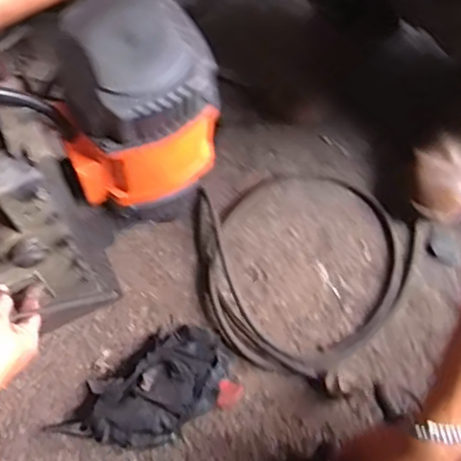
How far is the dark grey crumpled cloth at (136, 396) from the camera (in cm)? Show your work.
Edges: (50, 431), (210, 330)
True size: about 24.4 cm
Apparent size = sqrt((210 - 50)^2 + (431 - 330)^2) = 189 px
Focal length: about 610 px
Depth = focal length * true size / apparent size = 610 * 24.4 / 189 = 78.8 cm
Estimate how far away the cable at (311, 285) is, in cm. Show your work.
Edges: (194, 228), (427, 228)
True size: about 32.3 cm
Apparent size = 427 - 194 = 233 px
Depth = focal length * true size / apparent size = 610 * 32.3 / 233 = 84.6 cm
